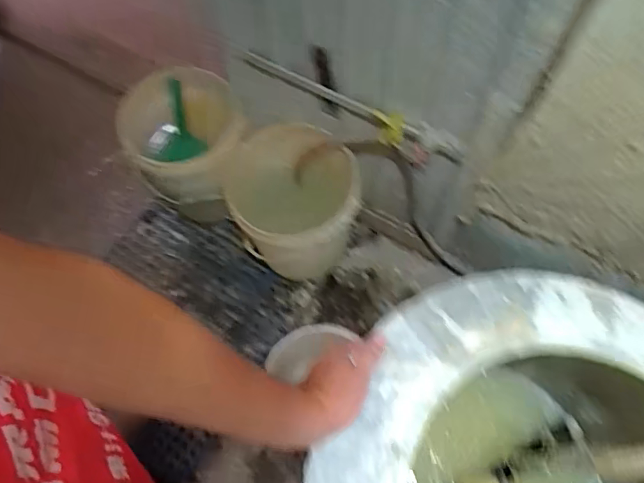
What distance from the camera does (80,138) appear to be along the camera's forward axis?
6.300 ft

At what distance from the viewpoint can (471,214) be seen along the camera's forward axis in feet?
3.815

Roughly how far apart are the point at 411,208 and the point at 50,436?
3.151ft

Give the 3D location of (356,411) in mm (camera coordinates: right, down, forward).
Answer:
(35, 170, 483)

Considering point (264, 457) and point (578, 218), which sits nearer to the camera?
point (578, 218)

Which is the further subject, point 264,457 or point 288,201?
point 288,201

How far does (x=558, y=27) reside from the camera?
0.669 meters

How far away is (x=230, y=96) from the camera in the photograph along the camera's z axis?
1.339m

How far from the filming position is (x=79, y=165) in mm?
1815

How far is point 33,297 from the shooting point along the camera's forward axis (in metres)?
0.287

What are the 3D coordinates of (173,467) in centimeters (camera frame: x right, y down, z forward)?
(-38.5, 58.7, 125.2)

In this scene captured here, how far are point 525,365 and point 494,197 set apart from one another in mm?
389

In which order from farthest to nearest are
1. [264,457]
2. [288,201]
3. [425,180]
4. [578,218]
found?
[288,201], [264,457], [425,180], [578,218]

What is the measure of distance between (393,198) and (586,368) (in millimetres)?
632

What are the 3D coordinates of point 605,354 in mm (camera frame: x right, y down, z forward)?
(279, 111, 477)

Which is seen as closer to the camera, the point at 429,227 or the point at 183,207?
the point at 429,227

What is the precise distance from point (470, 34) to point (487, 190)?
379 millimetres

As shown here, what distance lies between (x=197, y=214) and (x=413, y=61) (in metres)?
0.911

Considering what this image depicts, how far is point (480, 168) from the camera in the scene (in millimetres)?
1015

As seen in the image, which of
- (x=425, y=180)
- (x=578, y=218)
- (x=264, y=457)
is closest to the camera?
(x=578, y=218)

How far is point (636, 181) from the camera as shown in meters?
0.866

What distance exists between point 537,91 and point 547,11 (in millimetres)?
135

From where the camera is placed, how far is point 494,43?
0.772m
